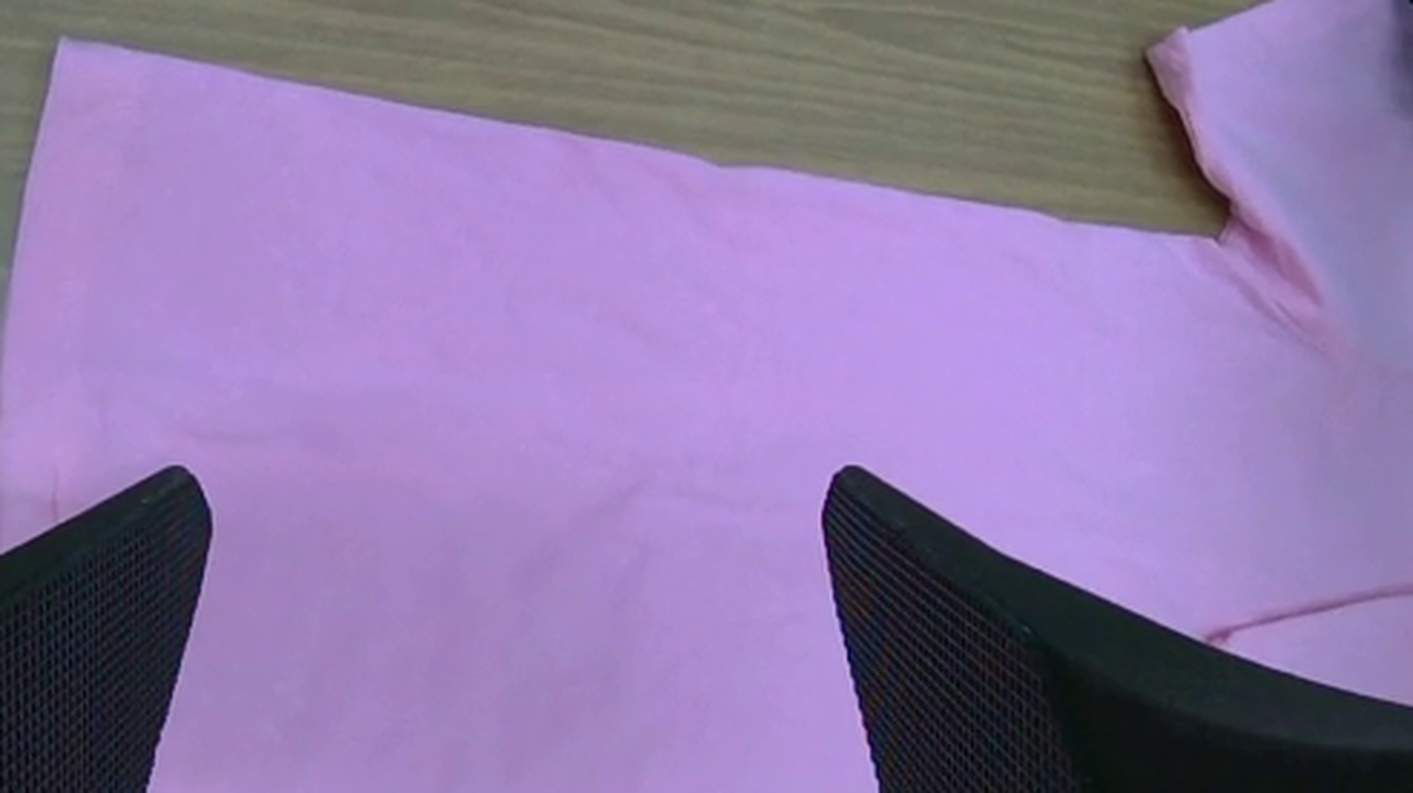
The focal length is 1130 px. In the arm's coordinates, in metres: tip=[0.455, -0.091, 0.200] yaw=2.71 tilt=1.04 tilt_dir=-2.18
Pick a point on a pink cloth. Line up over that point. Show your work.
Pink cloth: at (512, 397)
Going straight down, the gripper lands at: (354, 503)
Error right in the picture ≈ 0.045 m
Error up in the picture ≈ 0.032 m
Picture right, in the arm's axes = (cos(yaw), sin(yaw)) = (cos(2.71), sin(2.71)) = (-0.908, 0.418)
Picture up, in the arm's axes = (-sin(yaw), cos(yaw)) = (-0.418, -0.908)
Move = error right × picture right + error up × picture up = 0.045 × (-0.908, 0.418) + 0.032 × (-0.418, -0.908) = (-0.054, -0.010) m
Goal = tip + move = (0.455, -0.091) + (-0.054, -0.010) = (0.401, -0.101) m
Length of the move = √((-0.054)² + (-0.010)²) = 0.055 m
Lined up before the move (within 0.02 m)? 0.055 ≥ 0.02, so no
